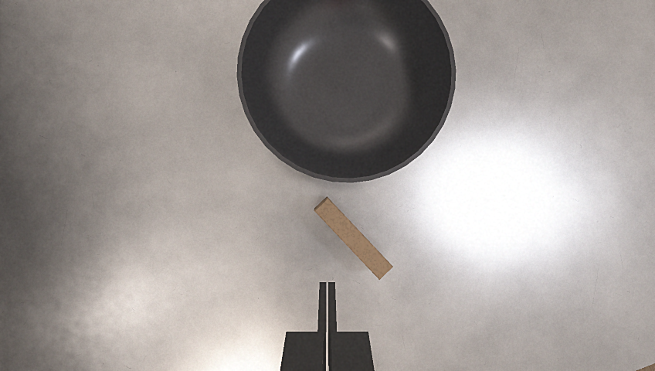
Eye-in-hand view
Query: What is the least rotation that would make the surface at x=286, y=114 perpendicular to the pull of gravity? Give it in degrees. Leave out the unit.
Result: 33
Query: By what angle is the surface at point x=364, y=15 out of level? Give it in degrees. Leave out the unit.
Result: 42
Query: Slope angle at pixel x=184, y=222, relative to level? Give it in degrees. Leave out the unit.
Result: 0
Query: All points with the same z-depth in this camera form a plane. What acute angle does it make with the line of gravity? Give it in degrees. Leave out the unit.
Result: 88
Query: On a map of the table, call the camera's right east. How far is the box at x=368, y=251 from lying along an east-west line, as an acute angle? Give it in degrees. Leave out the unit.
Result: 47
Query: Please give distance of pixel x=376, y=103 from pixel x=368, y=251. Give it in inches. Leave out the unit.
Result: 5
